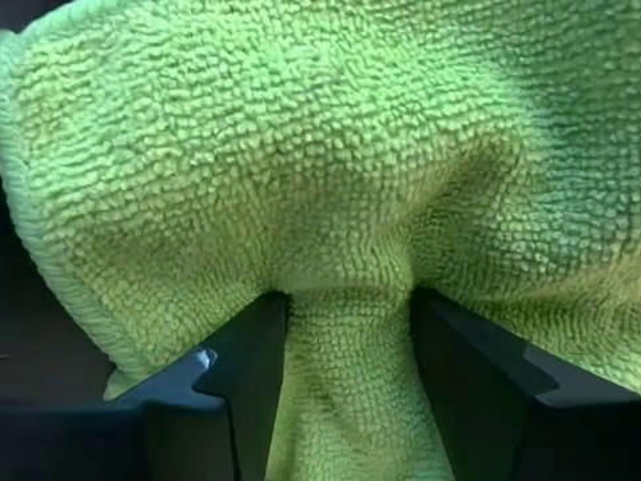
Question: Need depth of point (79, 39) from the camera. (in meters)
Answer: 0.070 m.

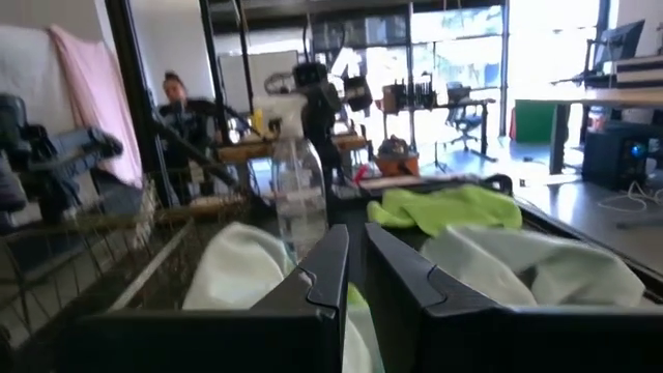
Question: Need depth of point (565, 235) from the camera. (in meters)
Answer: 0.512 m.

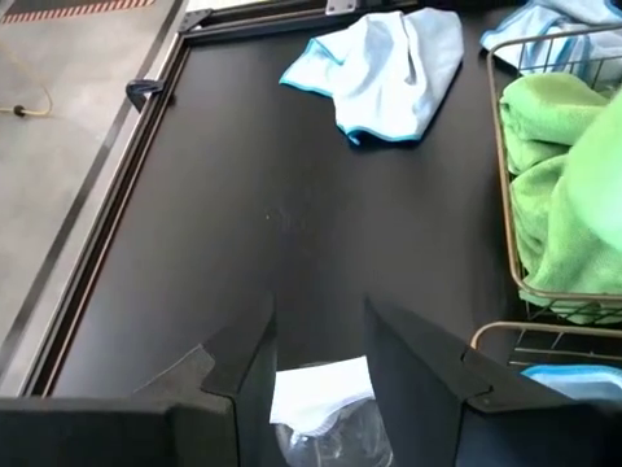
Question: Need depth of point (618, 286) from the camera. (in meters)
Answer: 0.340 m.

